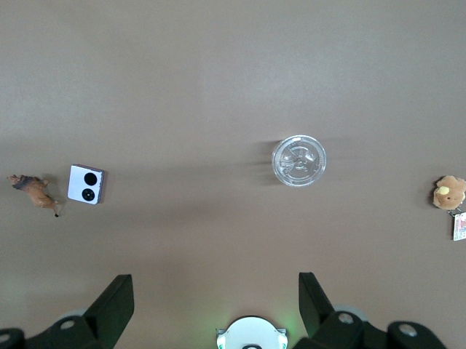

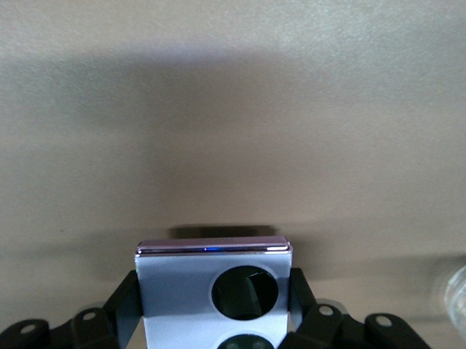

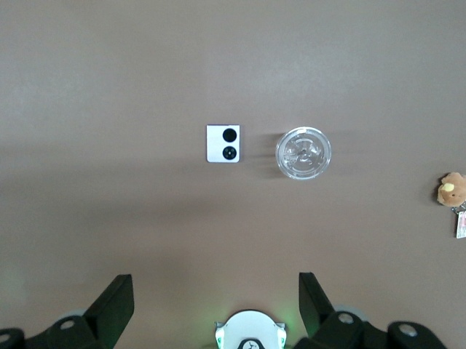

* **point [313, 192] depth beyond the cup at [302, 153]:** 14.6 centimeters
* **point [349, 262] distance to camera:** 70.0 centimeters
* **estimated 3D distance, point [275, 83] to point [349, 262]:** 47.2 centimeters
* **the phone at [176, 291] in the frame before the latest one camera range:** 13.2 centimeters
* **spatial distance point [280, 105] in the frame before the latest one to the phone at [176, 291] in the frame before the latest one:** 9.8 centimeters
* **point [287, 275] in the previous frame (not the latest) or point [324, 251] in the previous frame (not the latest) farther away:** point [324, 251] in the previous frame (not the latest)
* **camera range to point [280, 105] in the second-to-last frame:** 12.4 centimeters
